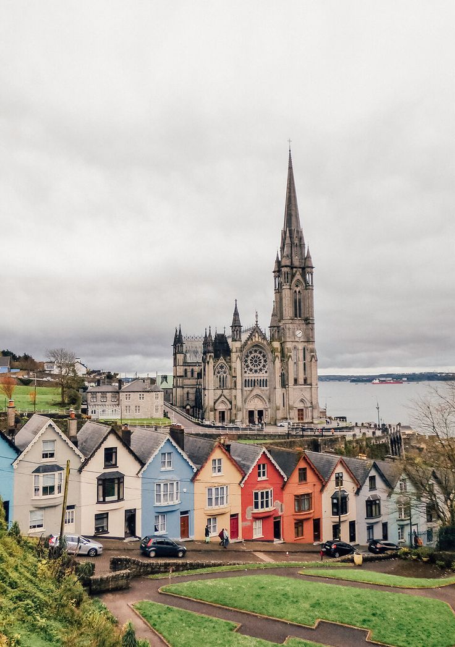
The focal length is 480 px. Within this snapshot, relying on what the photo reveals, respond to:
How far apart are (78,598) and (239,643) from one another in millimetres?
5902

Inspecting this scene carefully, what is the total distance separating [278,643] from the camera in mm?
16016

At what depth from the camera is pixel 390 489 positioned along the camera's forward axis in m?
40.4

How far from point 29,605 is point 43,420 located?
67.3 ft

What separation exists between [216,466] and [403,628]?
19380 millimetres

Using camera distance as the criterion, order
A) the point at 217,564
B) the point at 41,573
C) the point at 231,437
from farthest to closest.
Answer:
the point at 231,437 > the point at 217,564 > the point at 41,573

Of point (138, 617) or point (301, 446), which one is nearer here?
point (138, 617)

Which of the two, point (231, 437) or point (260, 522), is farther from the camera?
point (231, 437)

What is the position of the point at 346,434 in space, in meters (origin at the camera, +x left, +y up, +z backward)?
(-16.56, -15.45, -66.44)

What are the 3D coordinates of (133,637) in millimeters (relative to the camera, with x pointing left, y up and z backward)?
(2719, -9048, -13766)

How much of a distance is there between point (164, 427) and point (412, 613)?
41.4 meters

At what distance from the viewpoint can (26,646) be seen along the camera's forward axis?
456 inches

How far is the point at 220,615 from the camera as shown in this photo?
1805 cm

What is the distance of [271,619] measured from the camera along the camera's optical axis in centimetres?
1786

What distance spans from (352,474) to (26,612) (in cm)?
3129

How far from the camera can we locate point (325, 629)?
56.6 feet

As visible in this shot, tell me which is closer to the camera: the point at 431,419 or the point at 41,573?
the point at 41,573

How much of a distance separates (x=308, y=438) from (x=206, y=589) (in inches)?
1767

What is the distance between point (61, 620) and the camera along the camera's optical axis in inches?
580

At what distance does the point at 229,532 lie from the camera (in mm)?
34750

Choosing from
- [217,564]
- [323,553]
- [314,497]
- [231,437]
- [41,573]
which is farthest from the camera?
[231,437]

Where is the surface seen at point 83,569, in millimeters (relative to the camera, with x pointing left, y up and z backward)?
(6049, -10323, -20000)

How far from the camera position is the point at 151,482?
33.1 m
